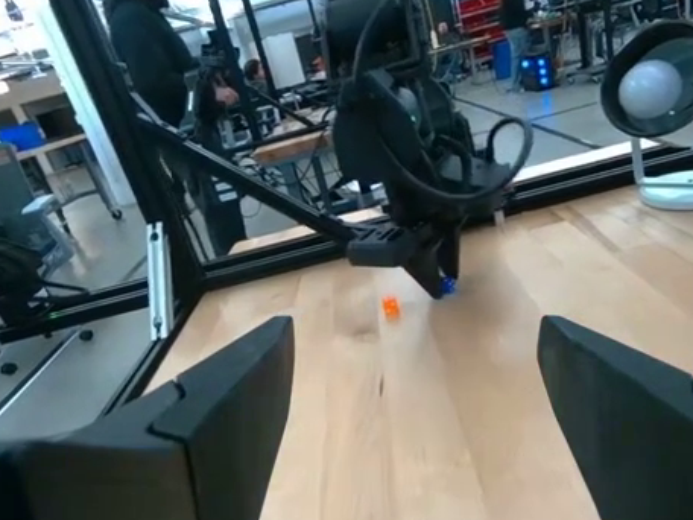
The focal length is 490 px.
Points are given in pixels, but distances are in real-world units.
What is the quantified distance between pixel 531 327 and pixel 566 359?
32.3 centimetres

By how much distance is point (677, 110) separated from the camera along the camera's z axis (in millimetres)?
460

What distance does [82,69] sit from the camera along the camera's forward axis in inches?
22.29

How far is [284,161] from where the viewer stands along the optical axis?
1.86 meters

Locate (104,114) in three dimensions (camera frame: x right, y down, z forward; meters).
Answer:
(-0.278, -0.168, 0.583)

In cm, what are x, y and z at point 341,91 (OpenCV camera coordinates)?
(-0.3, -12.2, 35.8)

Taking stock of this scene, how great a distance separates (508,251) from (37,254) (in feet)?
2.11

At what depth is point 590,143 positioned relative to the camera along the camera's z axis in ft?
10.80

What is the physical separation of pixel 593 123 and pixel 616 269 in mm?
3865

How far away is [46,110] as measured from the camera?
172.67 inches

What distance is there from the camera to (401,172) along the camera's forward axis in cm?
36.5

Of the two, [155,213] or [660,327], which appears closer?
[660,327]

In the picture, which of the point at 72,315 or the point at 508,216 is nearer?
the point at 508,216

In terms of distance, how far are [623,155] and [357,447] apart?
55.7cm

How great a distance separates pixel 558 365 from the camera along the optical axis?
96 millimetres

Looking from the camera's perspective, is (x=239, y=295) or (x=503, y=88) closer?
(x=239, y=295)

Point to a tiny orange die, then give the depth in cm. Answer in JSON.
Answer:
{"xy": [389, 306], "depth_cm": 48.2}

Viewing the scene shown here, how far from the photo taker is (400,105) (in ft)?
1.16
